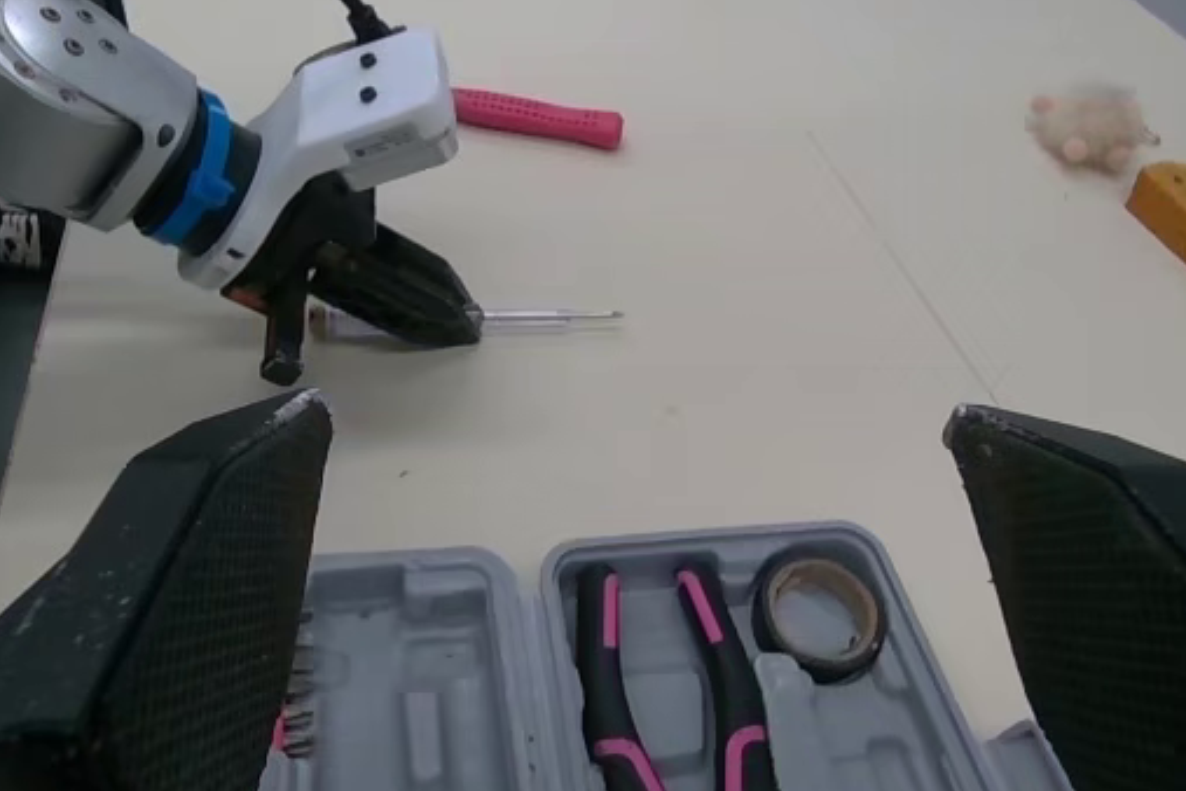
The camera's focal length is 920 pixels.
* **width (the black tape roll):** 42 millimetres.
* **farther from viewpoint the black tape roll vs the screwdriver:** The screwdriver.
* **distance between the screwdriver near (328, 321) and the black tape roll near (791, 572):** 206 millimetres.
